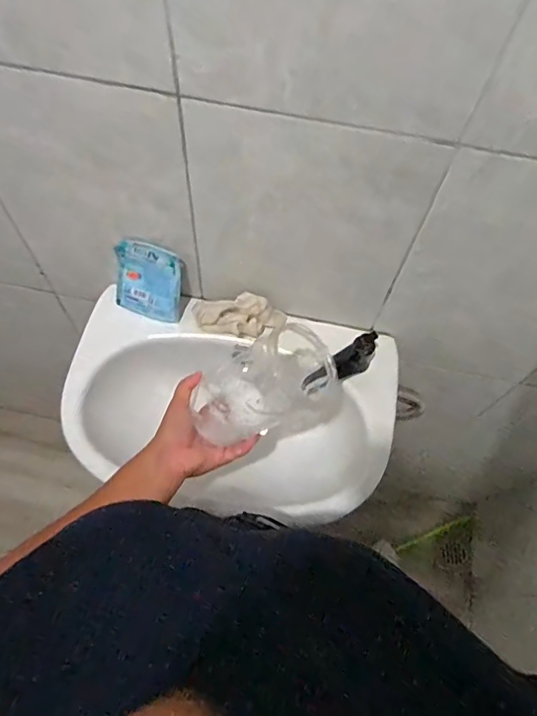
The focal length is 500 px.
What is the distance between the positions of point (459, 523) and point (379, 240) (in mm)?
1032

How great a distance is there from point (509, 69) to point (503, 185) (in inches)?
4.32

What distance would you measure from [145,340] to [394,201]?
39.1 cm

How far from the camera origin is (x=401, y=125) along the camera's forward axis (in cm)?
42.9

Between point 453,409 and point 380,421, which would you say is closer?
point 380,421

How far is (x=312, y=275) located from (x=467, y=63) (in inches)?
11.85

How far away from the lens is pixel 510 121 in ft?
1.320

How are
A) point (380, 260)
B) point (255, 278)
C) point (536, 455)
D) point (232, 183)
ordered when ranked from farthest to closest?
point (536, 455) > point (255, 278) > point (380, 260) > point (232, 183)

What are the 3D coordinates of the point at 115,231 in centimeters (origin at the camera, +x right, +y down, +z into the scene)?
(-19.4, -16.1, 64.1)

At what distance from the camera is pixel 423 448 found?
1.231m

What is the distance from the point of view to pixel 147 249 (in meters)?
0.651

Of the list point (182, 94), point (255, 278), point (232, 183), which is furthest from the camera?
point (255, 278)

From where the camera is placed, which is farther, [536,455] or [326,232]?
[536,455]

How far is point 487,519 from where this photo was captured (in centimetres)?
127.7

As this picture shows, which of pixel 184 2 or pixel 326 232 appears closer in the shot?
pixel 184 2

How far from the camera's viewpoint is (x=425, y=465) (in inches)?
48.38

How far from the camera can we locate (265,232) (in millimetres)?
586

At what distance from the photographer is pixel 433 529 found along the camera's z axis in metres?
1.344

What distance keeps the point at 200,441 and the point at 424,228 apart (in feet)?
1.103

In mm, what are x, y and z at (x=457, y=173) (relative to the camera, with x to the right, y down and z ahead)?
(170, -166, 455)

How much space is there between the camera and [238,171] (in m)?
0.513

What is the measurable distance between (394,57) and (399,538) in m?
1.244

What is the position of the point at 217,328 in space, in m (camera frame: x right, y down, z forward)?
(-0.070, -0.041, 0.694)
